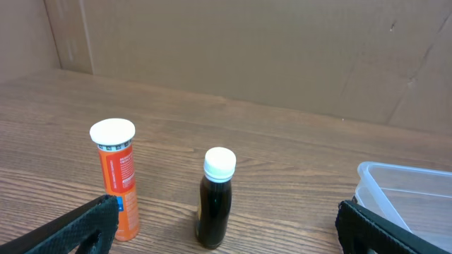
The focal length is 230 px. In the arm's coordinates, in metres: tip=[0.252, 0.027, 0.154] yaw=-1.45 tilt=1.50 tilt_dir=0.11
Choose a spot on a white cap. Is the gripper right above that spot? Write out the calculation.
White cap: pixel (220, 156)
Going straight down, the gripper lands: below the picture
Error right in the picture ≈ 0.002 m
Error up in the picture ≈ 0.107 m
Picture right, in the arm's axes = (cos(yaw), sin(yaw)) = (cos(-1.45), sin(-1.45)) = (0.121, -0.993)
Picture up, in the arm's axes = (-sin(yaw), cos(yaw)) = (0.993, 0.121)
Move = error right * picture right + error up * picture up = 0.002 * (0.121, -0.993) + 0.107 * (0.993, 0.121) = (0.106, 0.011) m
New position = tip + move = (0.252, 0.027) + (0.106, 0.011) = (0.358, 0.038) m
Length of the move = sqrt(0.106^2 + 0.011^2) = 0.107 m
Lined up (within 0.02 m)? 0.107 >= 0.02, so no
